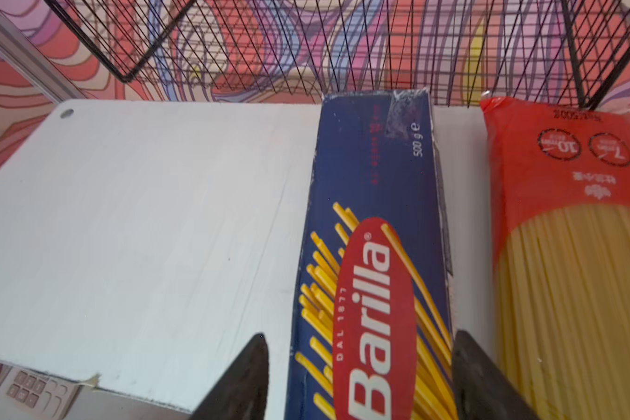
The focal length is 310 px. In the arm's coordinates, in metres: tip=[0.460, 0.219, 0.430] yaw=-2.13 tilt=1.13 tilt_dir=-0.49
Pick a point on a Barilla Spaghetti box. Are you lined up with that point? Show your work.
Barilla Spaghetti box: pixel (370, 394)
Where the gripper would land if lowered straight down: (361, 363)
Gap right in the picture: about 0.003 m
Gap up in the picture: about -0.009 m
Picture right, in the arm's axes = (cos(yaw), sin(yaw)) = (cos(-2.13), sin(-2.13)) = (-0.531, -0.848)
Picture up, in the arm's axes = (-sin(yaw), cos(yaw)) = (0.848, -0.531)
Move = gap right * picture right + gap up * picture up = 0.003 * (-0.531, -0.848) + (-0.009) * (0.848, -0.531) = (-0.009, 0.002) m
Goal = tip + move = (0.460, 0.219) + (-0.009, 0.002) = (0.451, 0.221) m
Distance to move = sqrt((-0.009)^2 + 0.002^2) = 0.009 m
Lined up (within 0.02 m)? 0.009 < 0.02, so yes
